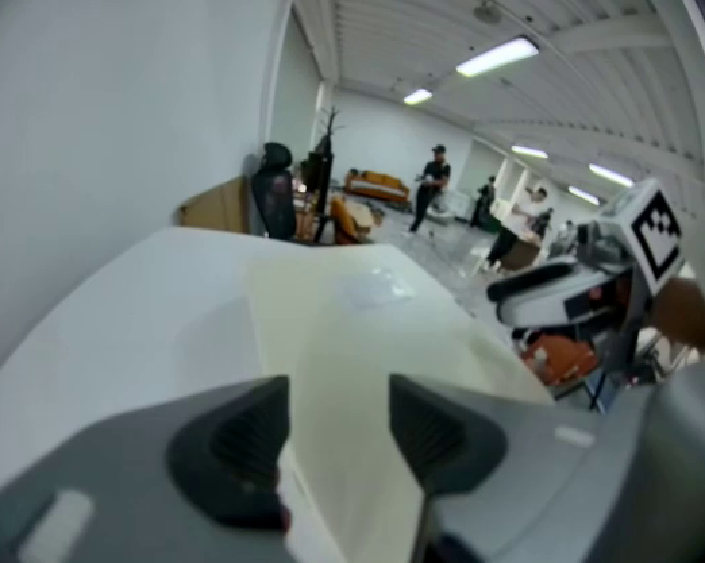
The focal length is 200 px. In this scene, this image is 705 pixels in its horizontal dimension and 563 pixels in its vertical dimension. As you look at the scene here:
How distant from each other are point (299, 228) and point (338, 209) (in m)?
0.364

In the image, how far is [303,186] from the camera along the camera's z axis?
2.850 m

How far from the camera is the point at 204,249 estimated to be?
0.327m

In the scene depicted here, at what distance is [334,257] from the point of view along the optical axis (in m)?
0.278

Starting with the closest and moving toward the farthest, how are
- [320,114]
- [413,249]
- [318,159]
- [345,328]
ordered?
[345,328], [318,159], [413,249], [320,114]

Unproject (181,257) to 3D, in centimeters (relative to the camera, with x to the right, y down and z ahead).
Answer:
(-30.8, -4.3, 29.8)

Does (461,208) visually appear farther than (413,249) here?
Yes

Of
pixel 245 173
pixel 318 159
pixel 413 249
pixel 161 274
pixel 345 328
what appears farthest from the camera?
pixel 413 249

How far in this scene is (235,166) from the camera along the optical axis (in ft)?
2.893

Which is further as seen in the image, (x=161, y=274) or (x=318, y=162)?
(x=318, y=162)

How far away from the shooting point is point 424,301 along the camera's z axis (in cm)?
23.5

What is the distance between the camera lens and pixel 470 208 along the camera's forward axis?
191.92 inches

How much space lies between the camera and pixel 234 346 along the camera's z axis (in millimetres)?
203

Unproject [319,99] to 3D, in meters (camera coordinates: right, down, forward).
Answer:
(-0.619, -3.702, 3.249)

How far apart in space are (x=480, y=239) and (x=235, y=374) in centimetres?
520.9

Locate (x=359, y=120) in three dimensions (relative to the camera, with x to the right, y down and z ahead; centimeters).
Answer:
(21.8, -371.8, 397.7)

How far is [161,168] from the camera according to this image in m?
0.410

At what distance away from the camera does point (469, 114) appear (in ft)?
11.133

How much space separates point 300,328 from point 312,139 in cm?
460.2

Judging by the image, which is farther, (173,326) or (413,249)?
(413,249)

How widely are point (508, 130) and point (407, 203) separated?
114.87 inches

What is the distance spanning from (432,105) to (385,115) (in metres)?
1.156

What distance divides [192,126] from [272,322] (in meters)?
0.802
